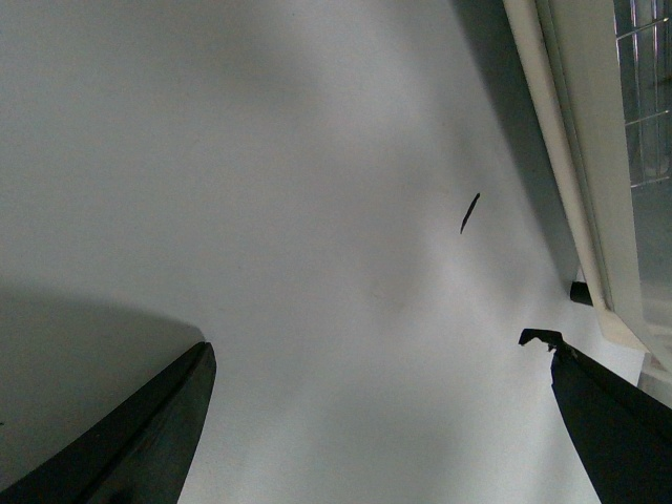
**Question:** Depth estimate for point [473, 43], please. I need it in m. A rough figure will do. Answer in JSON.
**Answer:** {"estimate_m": 0.17}

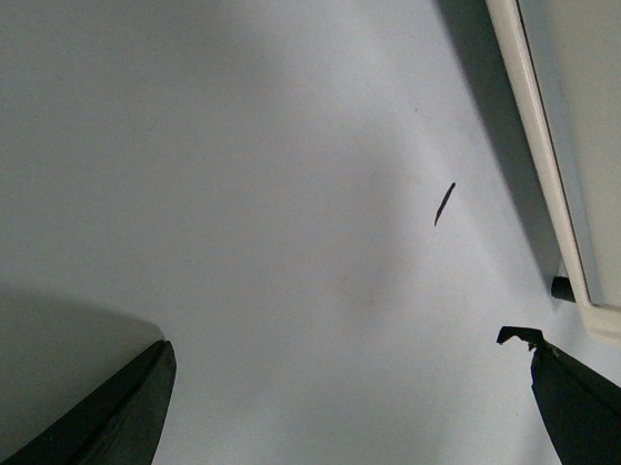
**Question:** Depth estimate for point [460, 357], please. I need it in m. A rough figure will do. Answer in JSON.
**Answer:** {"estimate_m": 0.22}

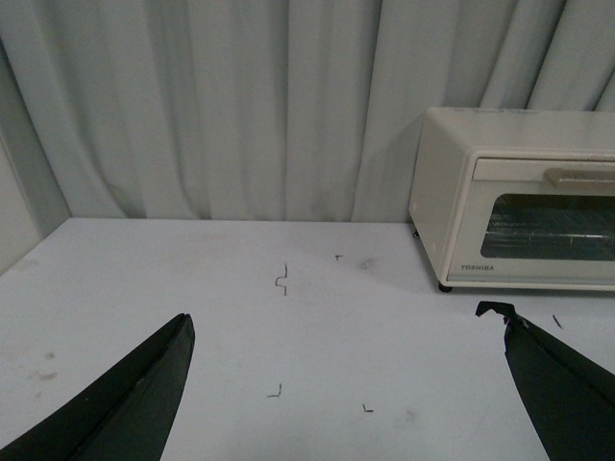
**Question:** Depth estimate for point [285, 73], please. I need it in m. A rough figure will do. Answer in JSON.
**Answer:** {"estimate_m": 0.52}

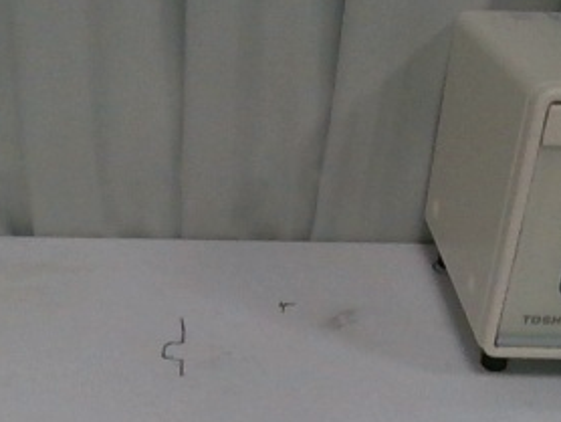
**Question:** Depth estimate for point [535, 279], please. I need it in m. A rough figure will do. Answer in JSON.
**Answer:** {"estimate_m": 0.50}

